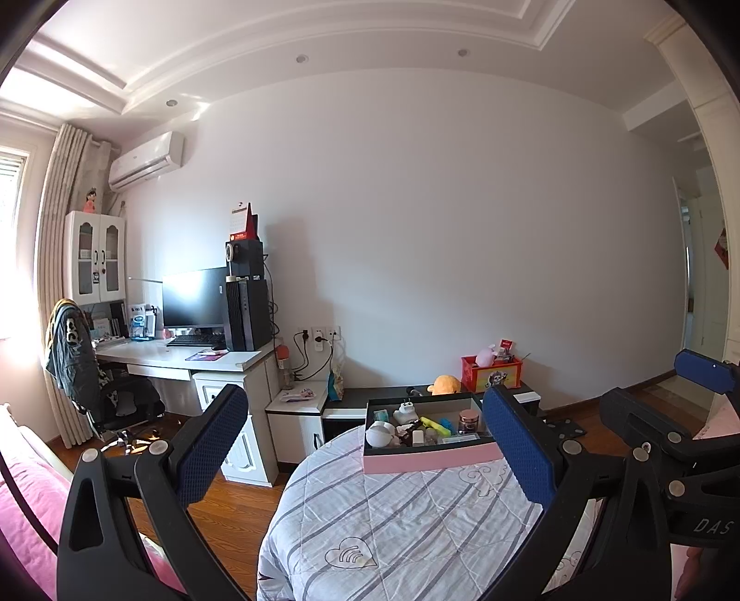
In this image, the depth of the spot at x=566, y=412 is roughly 165 cm.
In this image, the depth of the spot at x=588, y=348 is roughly 163 cm.
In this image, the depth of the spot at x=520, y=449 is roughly 7 cm.
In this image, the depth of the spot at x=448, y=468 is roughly 48 cm.
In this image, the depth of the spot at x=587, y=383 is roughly 165 cm.
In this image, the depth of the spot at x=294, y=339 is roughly 172 cm.
